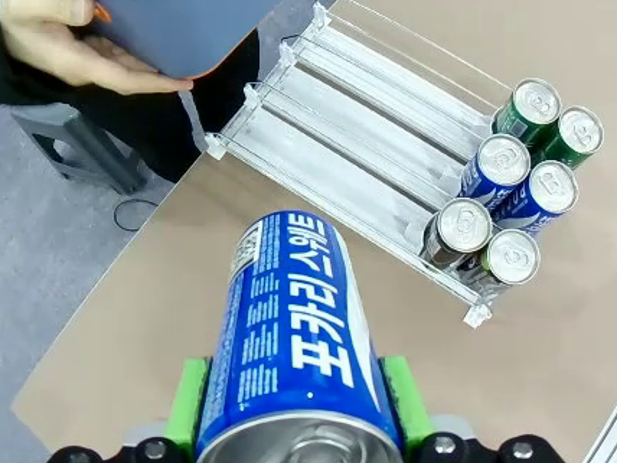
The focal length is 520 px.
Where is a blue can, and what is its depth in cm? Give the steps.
Location: (500, 166)
Opposite edges: (473, 157), (515, 186)
Size in the image = √((515 - 473)² + (186 - 157)²) = 51 px
Physical size ≈ 4.7 cm
Distance from the camera = focal length · physical size / size in the image = 520 · 4.7 / 51 = 47.9 cm
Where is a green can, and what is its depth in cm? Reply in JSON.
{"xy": [577, 137], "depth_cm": 45.5}
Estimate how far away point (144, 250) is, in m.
0.60
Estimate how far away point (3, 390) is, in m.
1.42
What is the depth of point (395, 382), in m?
0.13
